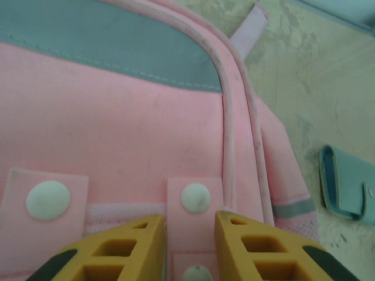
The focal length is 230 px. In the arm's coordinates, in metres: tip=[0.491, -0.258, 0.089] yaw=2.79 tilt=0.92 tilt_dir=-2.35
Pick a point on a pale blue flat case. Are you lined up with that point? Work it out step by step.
Pale blue flat case: at (346, 187)
Going straight down, the gripper lands at: (184, 222)
Gap right in the image: about 0.226 m
Gap up in the image: about 0.037 m
Image right, in the arm's axes = (cos(yaw), sin(yaw)) = (cos(2.79), sin(2.79)) = (-0.939, 0.344)
Image up, in the arm's axes = (-sin(yaw), cos(yaw)) = (-0.344, -0.939)
Move = gap right * image right + gap up * image up = 0.226 * (-0.939, 0.344) + 0.037 * (-0.344, -0.939) = (-0.225, 0.043) m
Target = tip + move = (0.491, -0.258) + (-0.225, 0.043) = (0.266, -0.215) m
Length of the move = sqrt((-0.225)^2 + 0.043^2) = 0.229 m
Lined up (within 0.02 m)? 0.229 >= 0.02, so no
